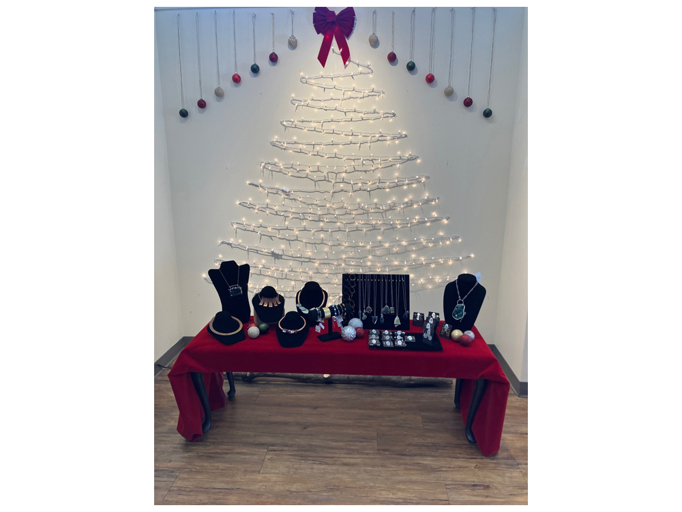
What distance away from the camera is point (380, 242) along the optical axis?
318 centimetres

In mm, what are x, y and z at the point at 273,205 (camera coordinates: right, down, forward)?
(-569, -426, 3188)

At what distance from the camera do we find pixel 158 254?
313cm

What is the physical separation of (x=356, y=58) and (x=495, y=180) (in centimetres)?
146

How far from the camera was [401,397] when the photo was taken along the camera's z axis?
2.81m

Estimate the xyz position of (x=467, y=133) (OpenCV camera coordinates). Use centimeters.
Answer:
(100, -97, 300)

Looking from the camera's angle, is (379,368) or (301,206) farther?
(301,206)

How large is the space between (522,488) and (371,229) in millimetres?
1979

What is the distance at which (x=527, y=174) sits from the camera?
2.70 meters

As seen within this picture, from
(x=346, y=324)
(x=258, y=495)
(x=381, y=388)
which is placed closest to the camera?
(x=258, y=495)

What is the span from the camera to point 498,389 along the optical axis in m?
2.11

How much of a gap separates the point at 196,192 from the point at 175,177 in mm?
211

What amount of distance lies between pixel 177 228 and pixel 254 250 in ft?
2.32

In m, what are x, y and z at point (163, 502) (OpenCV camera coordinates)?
(-0.89, 1.24, 1.91)

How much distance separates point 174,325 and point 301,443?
173 cm

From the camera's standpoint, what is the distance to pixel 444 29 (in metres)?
2.86

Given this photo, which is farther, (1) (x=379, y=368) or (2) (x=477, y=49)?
(2) (x=477, y=49)

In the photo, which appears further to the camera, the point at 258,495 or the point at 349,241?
the point at 349,241

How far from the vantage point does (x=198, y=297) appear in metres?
3.43

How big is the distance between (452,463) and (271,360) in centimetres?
118

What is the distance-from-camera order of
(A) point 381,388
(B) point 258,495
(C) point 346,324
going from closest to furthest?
(B) point 258,495 < (C) point 346,324 < (A) point 381,388

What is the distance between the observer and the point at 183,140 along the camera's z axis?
3152 mm

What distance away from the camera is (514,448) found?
228 cm
